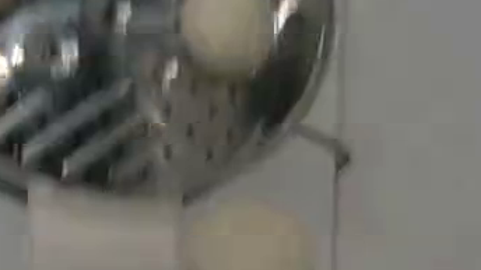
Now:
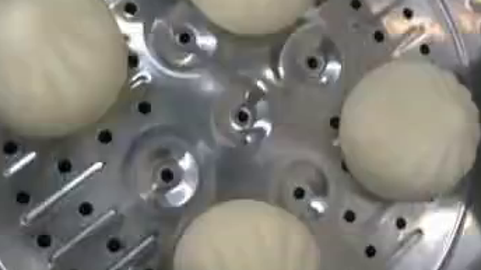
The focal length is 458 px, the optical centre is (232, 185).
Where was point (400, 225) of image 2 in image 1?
[231, 91]
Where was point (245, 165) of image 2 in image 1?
[112, 47]
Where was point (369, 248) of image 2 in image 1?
[211, 108]
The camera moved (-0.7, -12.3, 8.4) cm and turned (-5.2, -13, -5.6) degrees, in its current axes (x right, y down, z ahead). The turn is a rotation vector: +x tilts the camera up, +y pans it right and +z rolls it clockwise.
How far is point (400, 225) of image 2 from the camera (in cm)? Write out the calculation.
Match in image 1: (231, 91)
Lens distortion: small
Corrected for the turn = (231, 91) rotated by (5.2, 13, 5.6) degrees = (350, 49)
Shift in y = 49 − 225 = -176 px
Pixels from centre = 49 − 185 = -136 px
Depth = (focal length × move down − pixels from centre × move ahead) / shift = (458 × (-12.3) − (-136) × 8.4) / (-176) = (-5633.4 − (-1142.4)) / (-176) = -4491 / (-176) = 25.5 cm
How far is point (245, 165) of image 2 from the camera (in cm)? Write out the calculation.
Match in image 1: (112, 47)
Lens distortion: small
Corrected for the turn = (112, 47) rotated by (5.2, 13, 5.6) degrees = (232, -1)
Shift in y = -1 − 165 = -166 px
Pixels from centre = -1 − 185 = -186 px
Depth = (focal length × move down − pixels from centre × move ahead) / shift = (458 × (-12.3) − (-186) × 8.4) / (-166) = (-5633.4 − (-1562.4)) / (-166) = -4071 / (-166) = 24.5 cm
